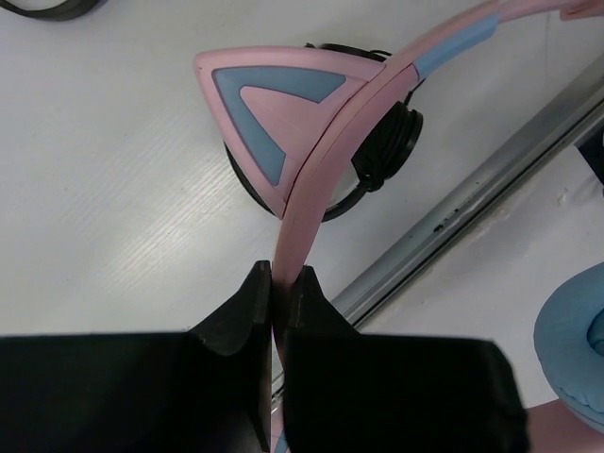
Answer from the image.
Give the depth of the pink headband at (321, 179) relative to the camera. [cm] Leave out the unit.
11.2

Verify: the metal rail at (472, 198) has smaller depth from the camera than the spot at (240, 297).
nope

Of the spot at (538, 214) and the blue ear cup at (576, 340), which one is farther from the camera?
spot at (538, 214)

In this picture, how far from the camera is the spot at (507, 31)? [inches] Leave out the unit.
13.9

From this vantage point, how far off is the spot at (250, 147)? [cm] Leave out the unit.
11.4

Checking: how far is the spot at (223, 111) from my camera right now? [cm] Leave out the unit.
11.1

